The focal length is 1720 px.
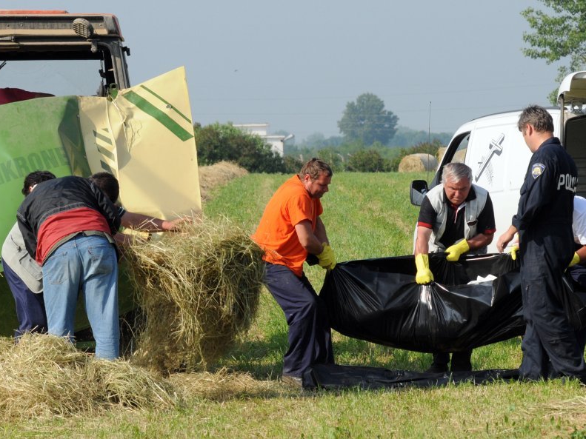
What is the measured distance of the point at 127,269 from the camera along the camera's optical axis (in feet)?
40.2

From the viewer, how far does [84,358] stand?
1109 centimetres

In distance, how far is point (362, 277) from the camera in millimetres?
13854

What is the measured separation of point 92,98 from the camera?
13.9 m

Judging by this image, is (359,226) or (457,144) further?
(359,226)

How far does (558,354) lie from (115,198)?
11.1 feet

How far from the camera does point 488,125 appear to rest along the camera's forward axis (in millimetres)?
16964

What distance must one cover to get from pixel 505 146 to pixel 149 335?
4.88 metres

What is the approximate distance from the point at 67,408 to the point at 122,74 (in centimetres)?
548

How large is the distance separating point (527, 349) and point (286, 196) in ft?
7.21

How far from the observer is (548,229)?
12.0 m

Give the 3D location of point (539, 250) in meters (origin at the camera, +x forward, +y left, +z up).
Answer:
(12.03, -1.73, -0.22)

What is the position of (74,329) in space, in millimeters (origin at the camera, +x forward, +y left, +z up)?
(12698, 1611, -808)

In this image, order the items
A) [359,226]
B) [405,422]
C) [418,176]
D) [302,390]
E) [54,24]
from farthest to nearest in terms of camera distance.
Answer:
1. [418,176]
2. [359,226]
3. [54,24]
4. [302,390]
5. [405,422]

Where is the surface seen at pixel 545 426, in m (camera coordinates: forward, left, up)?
(10.18, -1.50, -1.23)

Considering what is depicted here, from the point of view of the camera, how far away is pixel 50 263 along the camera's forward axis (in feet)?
37.2

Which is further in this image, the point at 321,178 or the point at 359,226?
the point at 359,226

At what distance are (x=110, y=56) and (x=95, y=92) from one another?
67 cm

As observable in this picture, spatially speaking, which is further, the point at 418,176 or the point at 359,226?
the point at 418,176

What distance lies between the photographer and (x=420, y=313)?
44.1 feet

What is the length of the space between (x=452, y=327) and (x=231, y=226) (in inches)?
78.8

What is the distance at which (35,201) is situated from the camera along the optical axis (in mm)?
11551

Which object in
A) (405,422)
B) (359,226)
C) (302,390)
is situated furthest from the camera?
(359,226)
